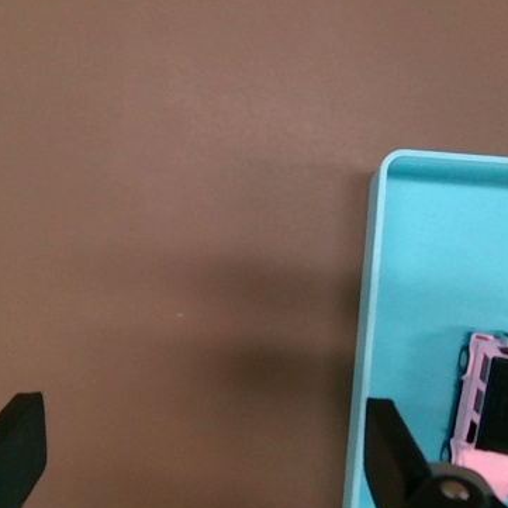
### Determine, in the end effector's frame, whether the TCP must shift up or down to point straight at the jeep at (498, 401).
Down

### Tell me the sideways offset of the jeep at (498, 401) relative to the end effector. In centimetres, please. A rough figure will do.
19 centimetres right

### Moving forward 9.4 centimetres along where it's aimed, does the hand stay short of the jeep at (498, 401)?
Yes

